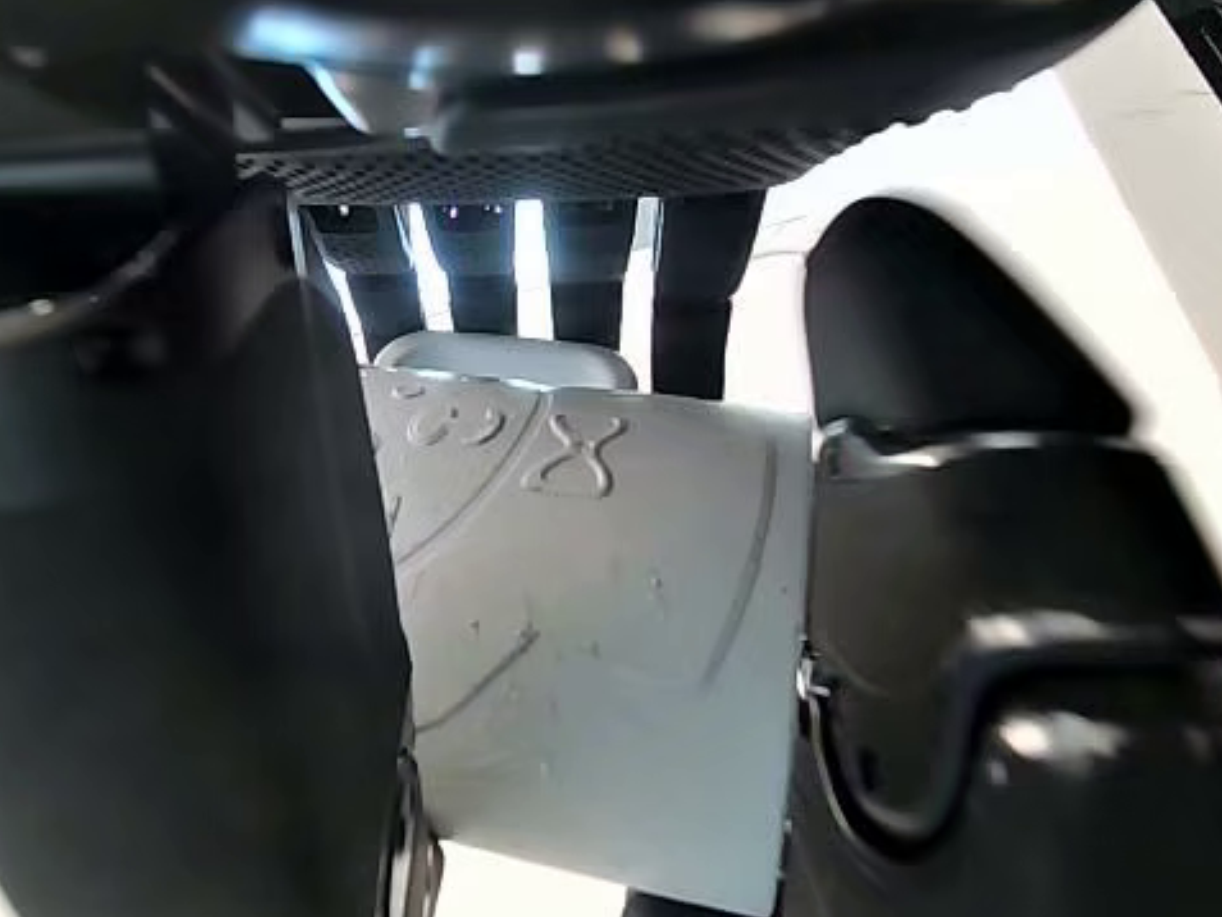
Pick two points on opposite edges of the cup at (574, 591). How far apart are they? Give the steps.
Physical size: about 5.7 cm
Opposite edges: (549, 865), (594, 388)
Size in pixels = sqrt((594 - 549)^2 + (865 - 388)^2) = 479 px
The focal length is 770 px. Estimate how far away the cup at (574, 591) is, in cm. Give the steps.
Distance = focal length * physical size / size in pixels = 770 * 5.7 / 479 = 9.2 cm
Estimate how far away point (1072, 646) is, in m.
0.04
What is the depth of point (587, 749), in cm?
8.5
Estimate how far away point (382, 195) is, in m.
0.08
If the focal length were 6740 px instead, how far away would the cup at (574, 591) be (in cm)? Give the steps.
Distance = focal length * physical size / size in pixels = 6740 * 5.7 / 479 = 80.2 cm
